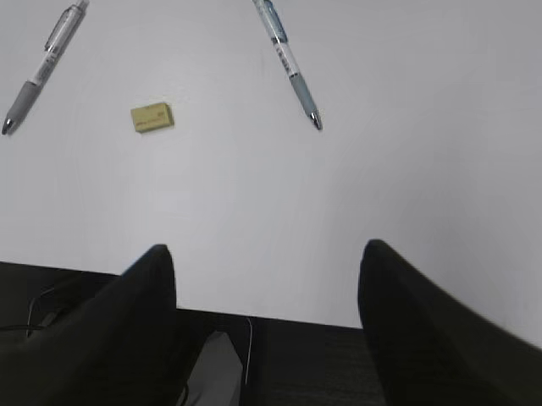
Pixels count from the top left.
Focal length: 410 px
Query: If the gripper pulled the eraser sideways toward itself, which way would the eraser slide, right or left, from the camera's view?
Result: Right.
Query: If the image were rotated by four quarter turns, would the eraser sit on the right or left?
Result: Left.
